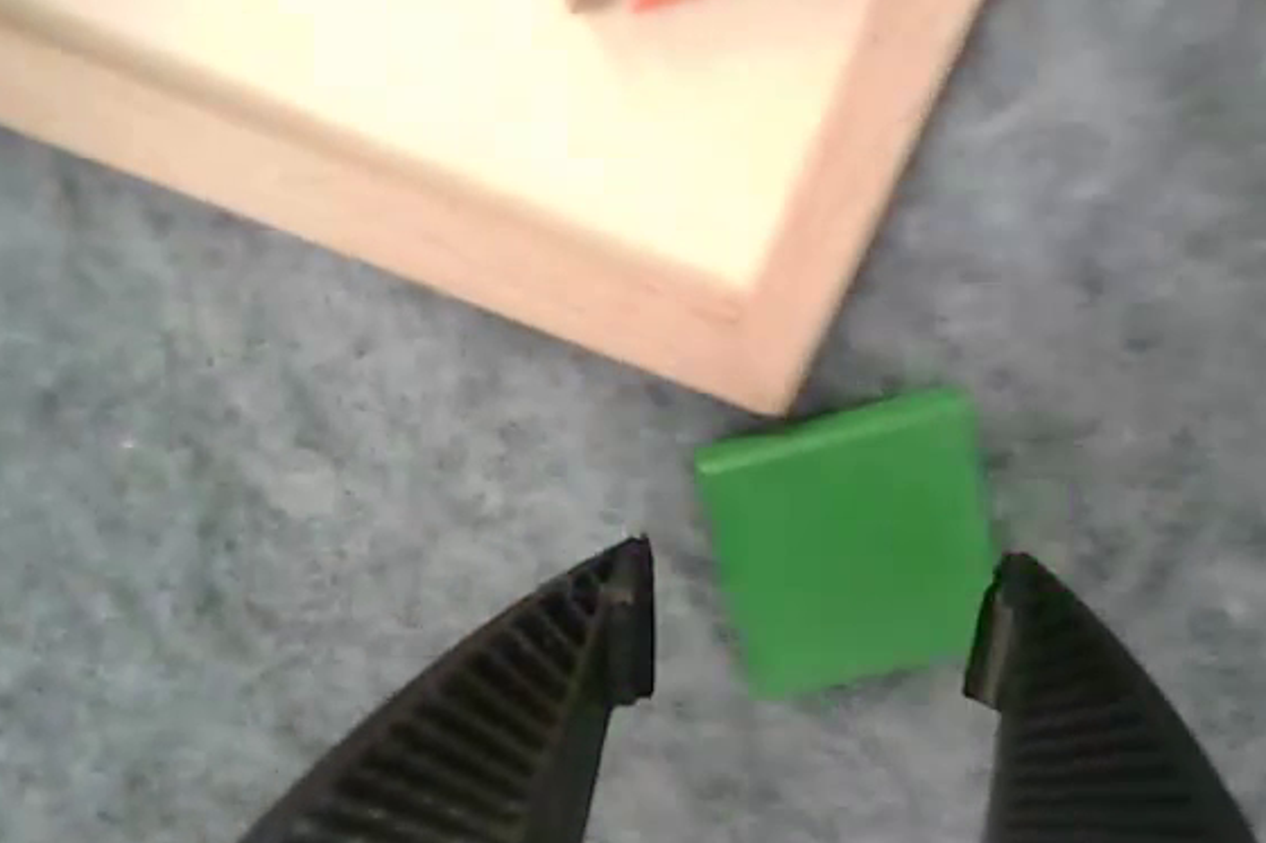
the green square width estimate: 3.4 centimetres
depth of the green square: 12.8 centimetres
